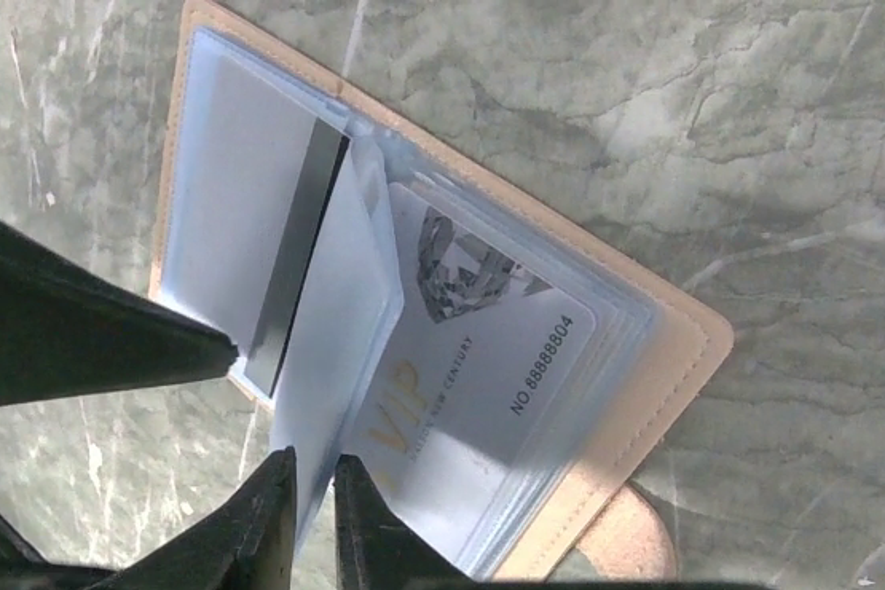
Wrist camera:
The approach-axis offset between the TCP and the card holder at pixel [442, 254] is 41 mm.
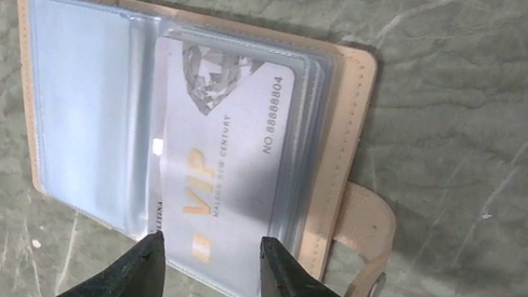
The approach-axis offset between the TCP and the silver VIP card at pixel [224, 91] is 40 mm.
